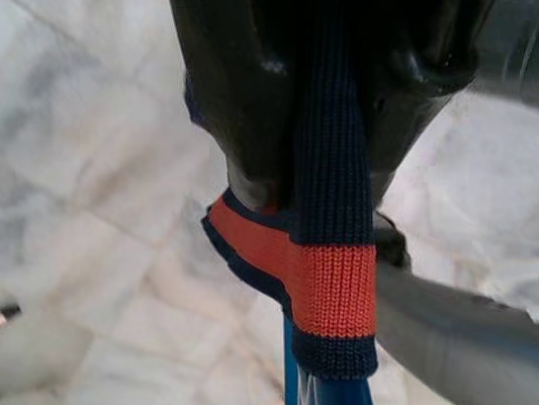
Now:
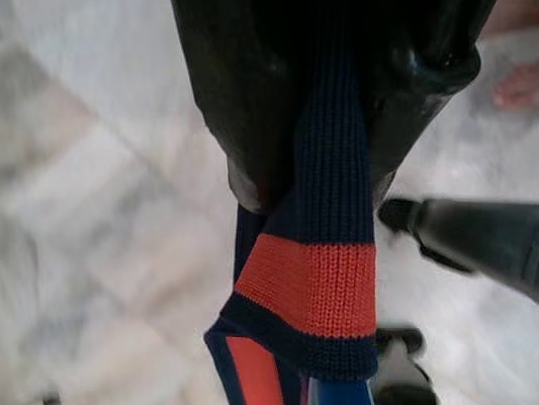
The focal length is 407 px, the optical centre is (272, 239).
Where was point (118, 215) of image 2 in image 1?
[30, 96]
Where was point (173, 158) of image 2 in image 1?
[80, 16]
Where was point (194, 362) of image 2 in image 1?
[154, 248]
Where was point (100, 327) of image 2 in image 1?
[43, 227]
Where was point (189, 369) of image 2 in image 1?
[150, 255]
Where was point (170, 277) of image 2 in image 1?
[109, 163]
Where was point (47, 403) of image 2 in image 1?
[6, 312]
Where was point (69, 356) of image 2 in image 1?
[16, 263]
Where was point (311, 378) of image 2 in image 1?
on the gripper
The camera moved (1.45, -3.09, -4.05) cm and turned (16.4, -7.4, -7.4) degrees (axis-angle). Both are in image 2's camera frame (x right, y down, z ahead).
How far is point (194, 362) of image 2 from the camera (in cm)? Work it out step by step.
Same point in image 1: (154, 248)
Lens distortion: small
With the camera's turn undone = (154, 248) rotated by (-16.4, 7.4, 7.4) degrees = (198, 354)
Disparity in y = 354 - 362 = -8 px, too small to triangulate
Depth by eye: about 89.4 cm
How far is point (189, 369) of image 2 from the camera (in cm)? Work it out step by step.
Same point in image 1: (150, 255)
Lens distortion: small
With the camera's turn undone = (150, 255) rotated by (-16.4, 7.4, 7.4) degrees = (193, 361)
Disparity in y = 361 - 369 = -8 px, too small to triangulate
Depth by eye: about 89.6 cm
